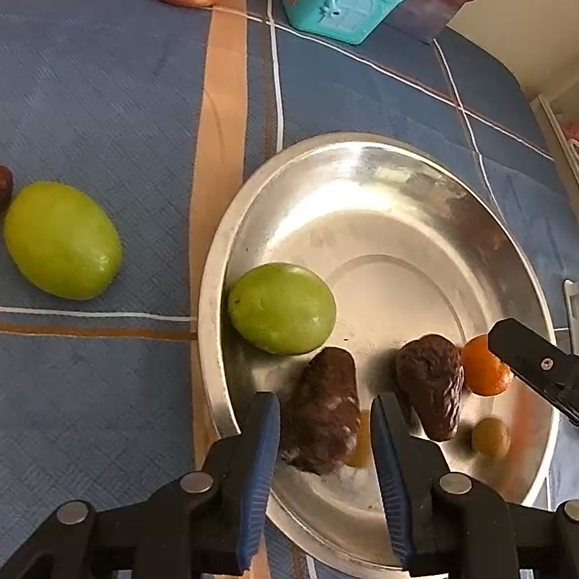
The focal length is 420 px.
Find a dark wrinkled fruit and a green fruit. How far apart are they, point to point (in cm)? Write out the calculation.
Dark wrinkled fruit: at (428, 363), depth: about 19.6 cm
Green fruit: at (62, 241), depth: about 12.3 cm
Gap across the image: about 15.1 cm
Depth gap = 19.6 - 12.3 = 7.3 cm
Distance = sqrt(gap across the image^2 + depth gap^2) = sqrt(15.1^2 + 7.3^2) = 16.8 cm
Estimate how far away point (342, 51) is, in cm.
28.5
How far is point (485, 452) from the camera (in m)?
0.220
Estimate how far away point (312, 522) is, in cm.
14.5
